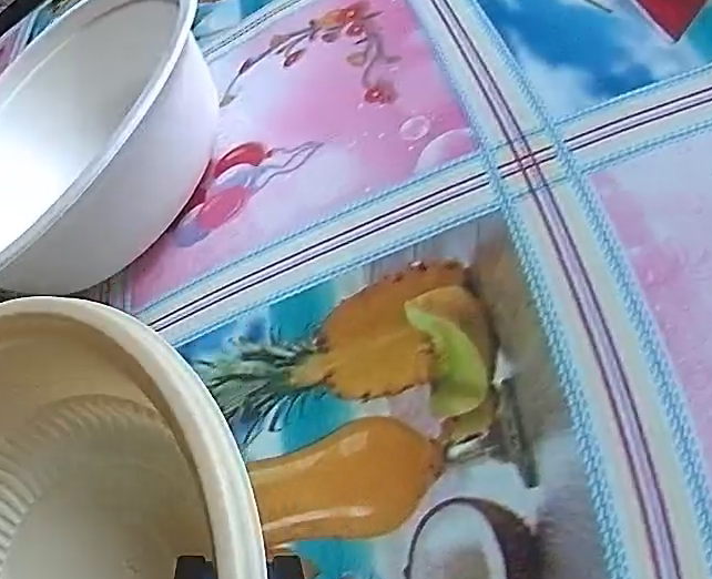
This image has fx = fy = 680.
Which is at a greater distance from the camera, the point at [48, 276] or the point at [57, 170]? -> point at [57, 170]
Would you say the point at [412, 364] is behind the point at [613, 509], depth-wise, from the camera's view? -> Yes.
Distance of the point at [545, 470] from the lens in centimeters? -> 13.4
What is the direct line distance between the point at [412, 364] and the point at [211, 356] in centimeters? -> 6.4
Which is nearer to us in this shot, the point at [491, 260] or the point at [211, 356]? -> point at [491, 260]
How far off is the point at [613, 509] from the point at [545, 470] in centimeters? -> 1.7
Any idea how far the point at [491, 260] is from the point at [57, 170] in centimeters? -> 20.2
